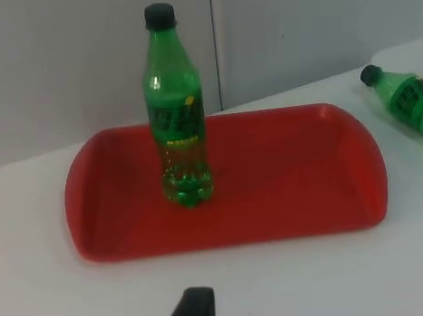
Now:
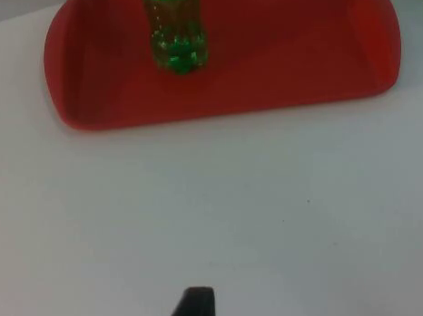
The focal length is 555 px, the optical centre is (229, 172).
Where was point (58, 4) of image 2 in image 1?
[79, 142]
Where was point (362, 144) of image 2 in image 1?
[357, 275]
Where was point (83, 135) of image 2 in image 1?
[98, 266]
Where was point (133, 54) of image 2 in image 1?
[146, 189]
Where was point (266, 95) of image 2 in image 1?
[267, 227]
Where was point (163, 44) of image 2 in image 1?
[173, 182]
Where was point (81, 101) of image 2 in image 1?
[97, 234]
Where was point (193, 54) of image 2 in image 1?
[200, 190]
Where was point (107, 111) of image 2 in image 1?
[121, 244]
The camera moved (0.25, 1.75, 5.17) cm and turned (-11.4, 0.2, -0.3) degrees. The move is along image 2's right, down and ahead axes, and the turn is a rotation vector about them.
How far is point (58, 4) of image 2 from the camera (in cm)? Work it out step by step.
Match in image 1: (79, 142)
Lens distortion: small
Corrected for the turn = (79, 142) rotated by (11.4, -0.2, 0.3) degrees = (73, 28)
Disparity in y = 28 - 4 = 24 px
Pixels from centre = 28 - 172 = -144 px
Depth = (focal length * move down - pixels from centre * move ahead) / disparity = (555 * 1.75 - (-144) * 5.17) / 24 = (971.25 - (-744.48)) / 24 = 1715.73 / 24 = 71.5 cm
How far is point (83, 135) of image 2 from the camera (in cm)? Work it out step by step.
Match in image 1: (98, 266)
Lens distortion: small
Corrected for the turn = (98, 266) rotated by (11.4, -0.2, 0.3) degrees = (98, 154)
Disparity in y = 154 - 135 = 19 px
Pixels from centre = 154 - 172 = -18 px
Depth = (focal length * move down - pixels from centre * move ahead) / disparity = (555 * 1.75 - (-18) * 5.17) / 19 = (971.25 - (-93.06)) / 19 = 1064.31 / 19 = 56.0 cm
